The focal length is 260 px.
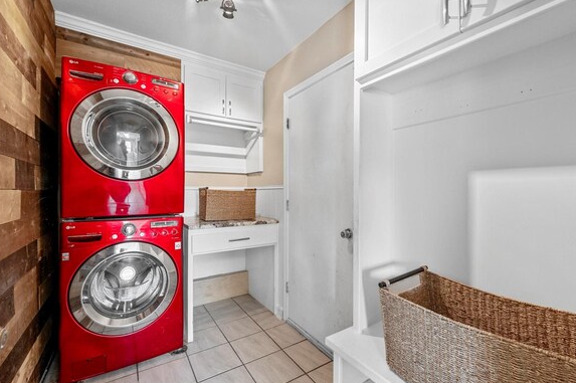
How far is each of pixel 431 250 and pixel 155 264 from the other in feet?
5.46

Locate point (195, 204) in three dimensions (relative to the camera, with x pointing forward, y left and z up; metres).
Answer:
(2.60, 0.89, -0.13)

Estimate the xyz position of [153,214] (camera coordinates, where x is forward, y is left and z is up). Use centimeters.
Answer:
(180, 90, -16)

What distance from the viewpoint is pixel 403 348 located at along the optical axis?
0.81 meters

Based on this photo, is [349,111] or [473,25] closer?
[473,25]

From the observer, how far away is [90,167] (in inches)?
63.9

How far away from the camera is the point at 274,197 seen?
247 centimetres

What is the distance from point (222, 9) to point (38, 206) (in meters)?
1.65

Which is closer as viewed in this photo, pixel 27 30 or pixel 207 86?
pixel 27 30

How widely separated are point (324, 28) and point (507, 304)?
1.96 m

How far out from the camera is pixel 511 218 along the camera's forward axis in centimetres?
91

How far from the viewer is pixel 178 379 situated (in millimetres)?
1612

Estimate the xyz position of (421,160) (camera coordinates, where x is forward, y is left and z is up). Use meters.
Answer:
(1.15, -0.59, 0.14)

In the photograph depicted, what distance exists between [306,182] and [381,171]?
903mm

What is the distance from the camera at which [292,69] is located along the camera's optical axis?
7.61 feet

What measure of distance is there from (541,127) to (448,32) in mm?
435

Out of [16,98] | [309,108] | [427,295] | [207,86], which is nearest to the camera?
[427,295]

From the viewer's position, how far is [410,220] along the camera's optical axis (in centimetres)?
119

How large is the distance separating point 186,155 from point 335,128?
1588 mm

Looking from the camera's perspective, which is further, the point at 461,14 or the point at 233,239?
the point at 233,239

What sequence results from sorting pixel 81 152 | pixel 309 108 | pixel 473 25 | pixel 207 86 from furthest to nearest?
pixel 207 86 → pixel 309 108 → pixel 81 152 → pixel 473 25

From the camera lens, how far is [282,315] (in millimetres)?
2308

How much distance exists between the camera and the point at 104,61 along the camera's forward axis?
2.15 m
